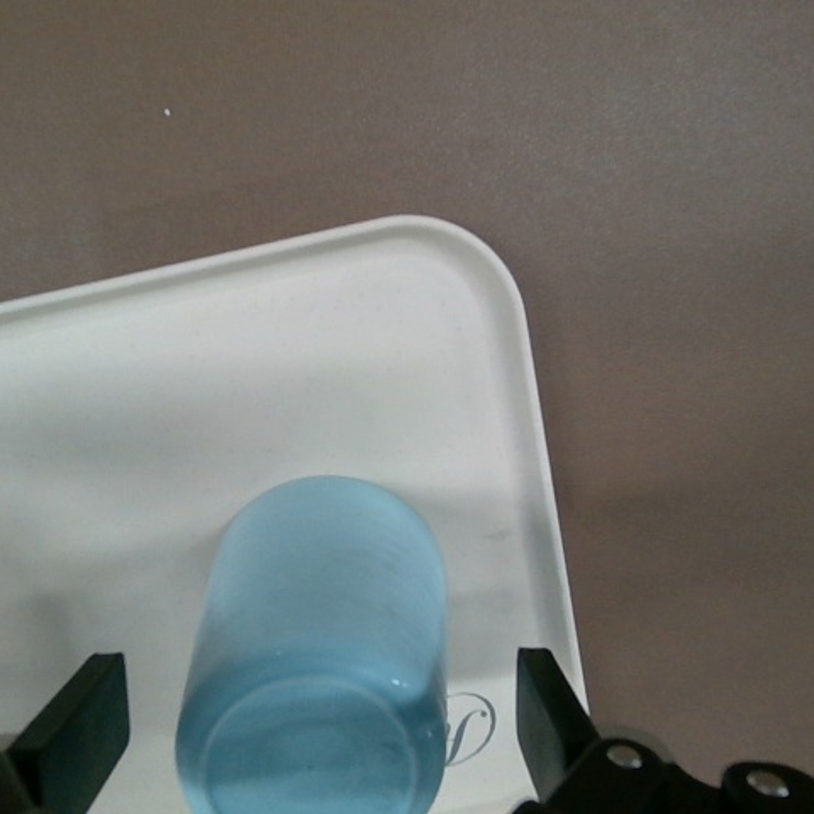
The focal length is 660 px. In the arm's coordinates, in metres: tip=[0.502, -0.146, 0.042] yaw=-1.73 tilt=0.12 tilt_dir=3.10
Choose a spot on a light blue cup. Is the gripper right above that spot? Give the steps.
Light blue cup: pixel (316, 652)
Going straight down, the gripper lands at: (325, 662)
Error right in the image ≈ 0.000 m
Error up in the image ≈ 0.023 m
Image right, in the arm's axes = (cos(yaw), sin(yaw)) = (cos(-1.73), sin(-1.73)) = (-0.159, -0.987)
Image up, in the arm's axes = (-sin(yaw), cos(yaw)) = (0.987, -0.159)
Move = error right × image right + error up × image up = 0.000 × (-0.159, -0.987) + 0.023 × (0.987, -0.159) = (0.023, -0.004) m
Target = tip + move = (0.502, -0.146) + (0.023, -0.004) = (0.525, -0.150) m
Distance to move = √(0.023² + (-0.004)²) = 0.023 m
Lined up (within 0.02 m)? 0.023 ≥ 0.02, so no
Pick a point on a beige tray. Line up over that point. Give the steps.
Beige tray: pixel (326, 355)
Going straight down, the gripper lands at: (325, 662)
Error right in the image ≈ 0.000 m
Error up in the image ≈ 0.071 m
Image right, in the arm's axes = (cos(yaw), sin(yaw)) = (cos(-1.73), sin(-1.73)) = (-0.159, -0.987)
Image up, in the arm's axes = (-sin(yaw), cos(yaw)) = (0.987, -0.159)
Move = error right × image right + error up × image up = 0.000 × (-0.159, -0.987) + 0.071 × (0.987, -0.159) = (0.070, -0.011) m
Target = tip + move = (0.502, -0.146) + (0.070, -0.011) = (0.572, -0.157) m
Distance to move = √(0.070² + (-0.011)²) = 0.071 m
Lined up before the move (within 0.02 m)? 0.071 ≥ 0.02, so no
